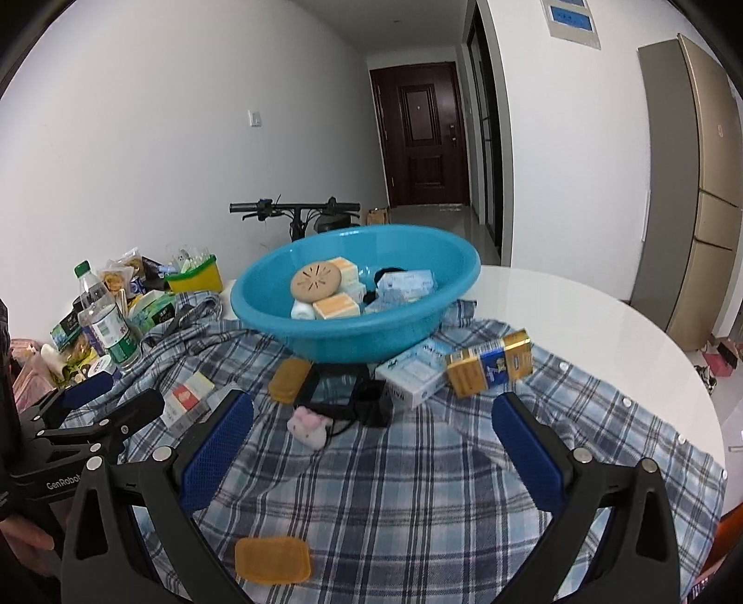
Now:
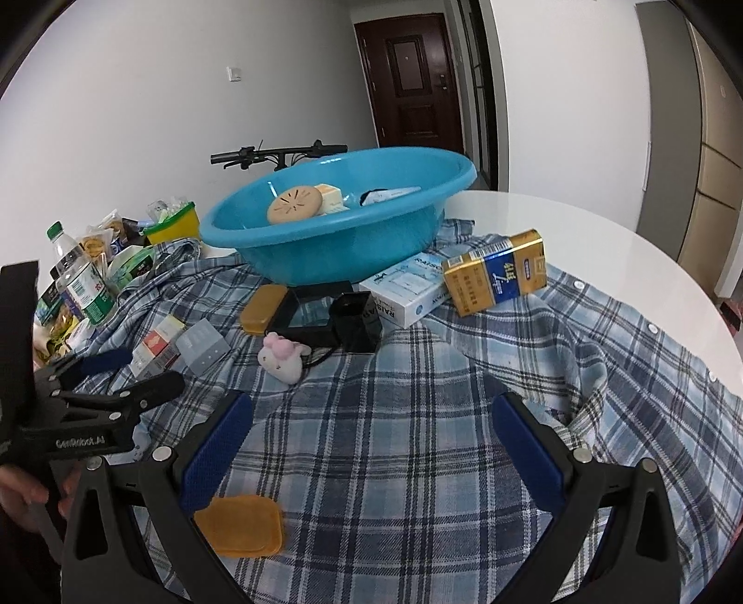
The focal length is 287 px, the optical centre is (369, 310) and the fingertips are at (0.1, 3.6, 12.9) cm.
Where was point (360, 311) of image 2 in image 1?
[376, 395]
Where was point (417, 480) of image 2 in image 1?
[417, 528]
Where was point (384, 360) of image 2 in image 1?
[394, 436]
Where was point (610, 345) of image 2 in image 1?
[583, 421]
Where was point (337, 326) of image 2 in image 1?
[357, 407]
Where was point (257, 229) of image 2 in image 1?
[286, 320]
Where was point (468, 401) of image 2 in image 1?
[460, 470]
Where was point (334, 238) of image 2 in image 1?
[356, 332]
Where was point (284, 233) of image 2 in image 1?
[312, 330]
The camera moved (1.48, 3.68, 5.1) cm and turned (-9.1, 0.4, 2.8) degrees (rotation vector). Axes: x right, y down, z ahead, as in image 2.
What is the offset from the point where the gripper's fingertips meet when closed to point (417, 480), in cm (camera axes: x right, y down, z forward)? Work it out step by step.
Match in image 1: (417, 528)
Lens distortion: too large to triangulate
Depth by eye ≈ 14.7 cm
Right of the camera ≈ 2.8 cm
Down from the camera ≈ 10.1 cm
Offset = (right, down, depth) - fingertips = (2.8, 10.1, 14.7) - (0.1, 3.6, 12.9) = (2.7, 6.5, 1.8) cm
Would closing now pinch that exact spot? no
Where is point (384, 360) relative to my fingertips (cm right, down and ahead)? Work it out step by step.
Match in image 1: (394, 436)
Lens distortion: too large to triangulate
Depth by eye ≈ 21.0 cm
Right of the camera = (x - centre x) × depth / focal length = (384 - 369) × 21.0 / 287 = 1.1 cm
Down from the camera = (y - centre y) × depth / focal length = (360 - 310) × 21.0 / 287 = 3.7 cm
Offset = (right, down, depth) - fingertips = (1.1, 3.7, 21.0) - (0.1, 3.6, 12.9) = (1.0, 0.1, 8.1) cm
Would closing now pinch that exact spot? no
